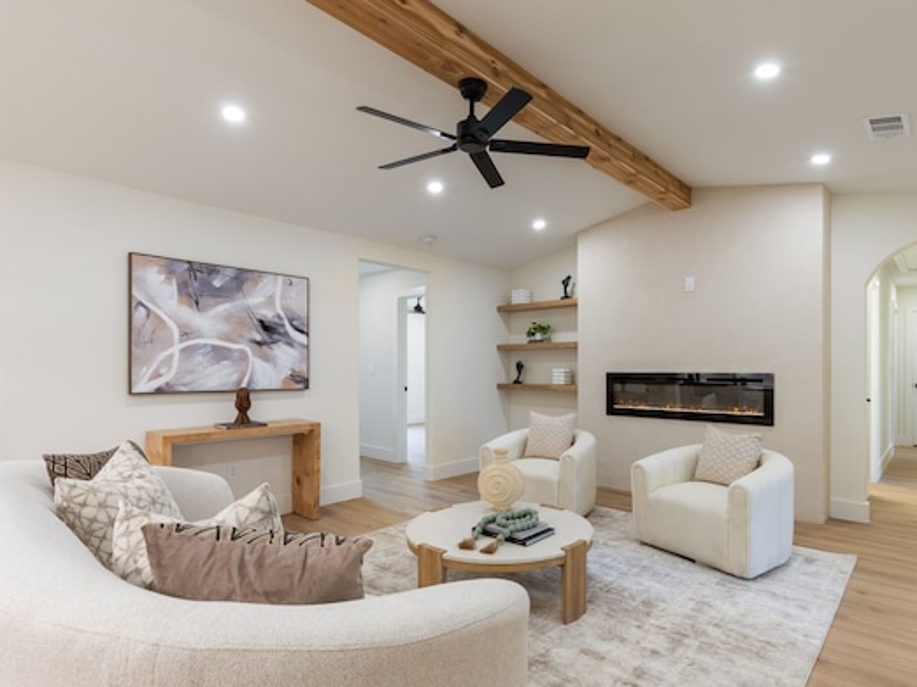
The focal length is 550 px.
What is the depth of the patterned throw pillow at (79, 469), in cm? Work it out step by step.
Edges: (42, 458), (114, 452)
Actual span ≈ 27.0 cm
Span in the image = √((114 - 42)² + (458 - 452)²) = 72 px
Depth = focal length × actual span / span in the image = 550 × 27.0 / 72 = 206.2 cm
